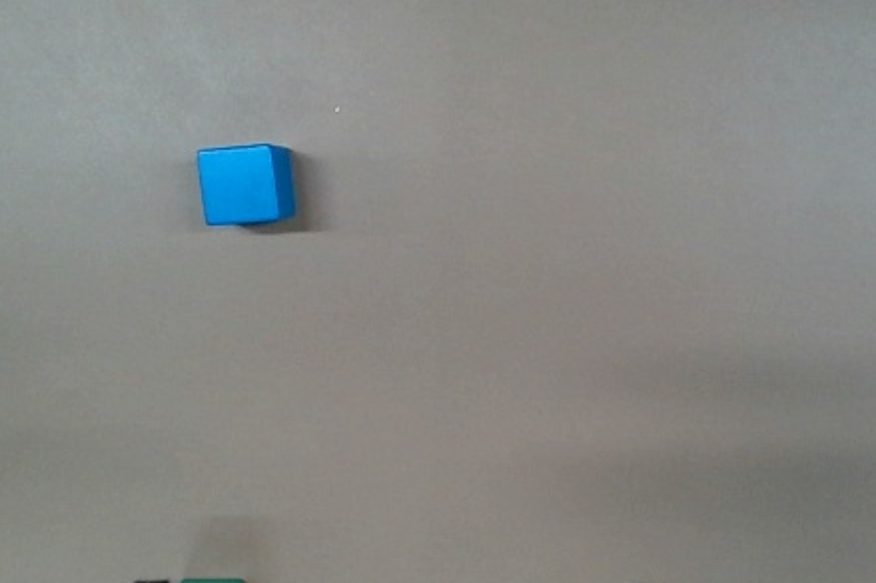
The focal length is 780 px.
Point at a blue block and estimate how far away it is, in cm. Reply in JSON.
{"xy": [248, 182], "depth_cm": 48.9}
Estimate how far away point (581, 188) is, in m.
0.541
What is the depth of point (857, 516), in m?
0.583
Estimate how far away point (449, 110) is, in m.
0.533
